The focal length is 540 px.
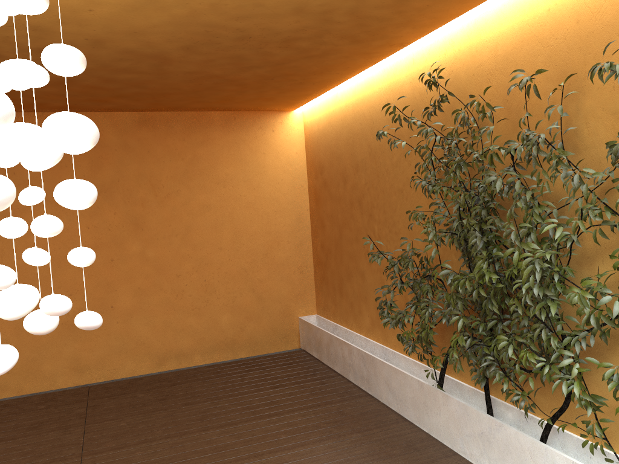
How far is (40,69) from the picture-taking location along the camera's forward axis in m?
1.37

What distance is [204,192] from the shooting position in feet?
20.9

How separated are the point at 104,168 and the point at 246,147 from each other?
164 centimetres

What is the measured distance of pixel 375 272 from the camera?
5.27m

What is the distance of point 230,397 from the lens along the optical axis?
17.0 ft

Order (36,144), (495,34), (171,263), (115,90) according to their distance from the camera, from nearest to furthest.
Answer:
(36,144) < (495,34) < (115,90) < (171,263)

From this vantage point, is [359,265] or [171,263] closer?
[359,265]

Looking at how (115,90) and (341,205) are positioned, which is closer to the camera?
(115,90)

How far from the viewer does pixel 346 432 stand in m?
4.23

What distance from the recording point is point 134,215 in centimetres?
608

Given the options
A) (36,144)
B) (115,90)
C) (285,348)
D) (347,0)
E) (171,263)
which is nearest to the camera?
(36,144)

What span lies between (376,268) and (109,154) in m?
3.21

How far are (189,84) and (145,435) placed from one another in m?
3.09

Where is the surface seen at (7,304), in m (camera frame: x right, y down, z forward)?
(-0.82, 0.20, 1.46)

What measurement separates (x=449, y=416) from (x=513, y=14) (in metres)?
2.72

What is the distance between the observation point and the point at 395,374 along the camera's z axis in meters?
4.53

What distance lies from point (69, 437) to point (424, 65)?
13.8 ft

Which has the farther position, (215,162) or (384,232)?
(215,162)

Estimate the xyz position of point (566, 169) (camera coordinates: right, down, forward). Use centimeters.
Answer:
(125, -30, 260)

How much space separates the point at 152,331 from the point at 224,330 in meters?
0.84

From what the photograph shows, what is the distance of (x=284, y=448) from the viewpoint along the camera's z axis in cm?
402

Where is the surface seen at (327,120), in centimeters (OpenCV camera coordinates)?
(20, -126, 606)

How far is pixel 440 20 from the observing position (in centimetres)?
362
